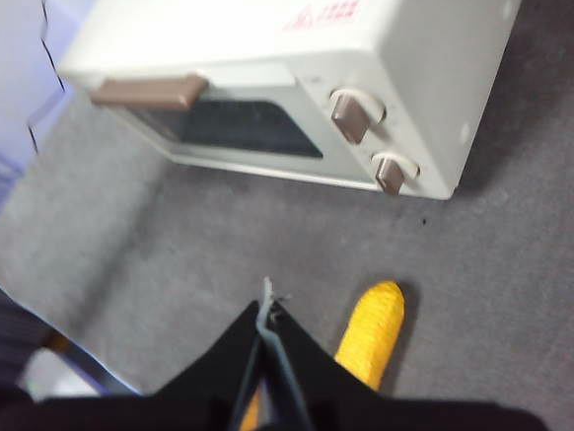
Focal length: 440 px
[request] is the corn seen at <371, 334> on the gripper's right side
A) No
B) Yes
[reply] B
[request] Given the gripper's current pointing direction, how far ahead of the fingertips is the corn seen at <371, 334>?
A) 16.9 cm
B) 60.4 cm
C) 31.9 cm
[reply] A
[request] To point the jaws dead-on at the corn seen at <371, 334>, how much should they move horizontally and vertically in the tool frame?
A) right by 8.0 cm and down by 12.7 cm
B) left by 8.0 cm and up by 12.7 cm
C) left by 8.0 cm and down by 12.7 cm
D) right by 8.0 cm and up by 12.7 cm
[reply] A
